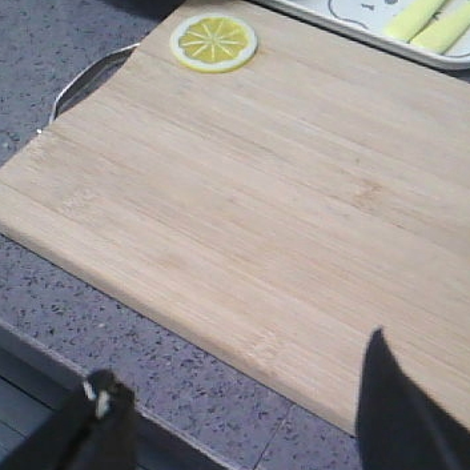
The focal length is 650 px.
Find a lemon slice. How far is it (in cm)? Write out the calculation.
Location: (211, 43)
Edge pixels: (169, 43), (256, 43)
Span in pixels = 256 − 169 = 87 px
True span ≈ 5.7 cm
Distance = focal length × true span / span in pixels = 650 × 5.7 / 87 = 42.6 cm
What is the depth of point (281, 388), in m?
0.304
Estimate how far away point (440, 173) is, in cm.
37.1
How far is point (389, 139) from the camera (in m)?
0.388
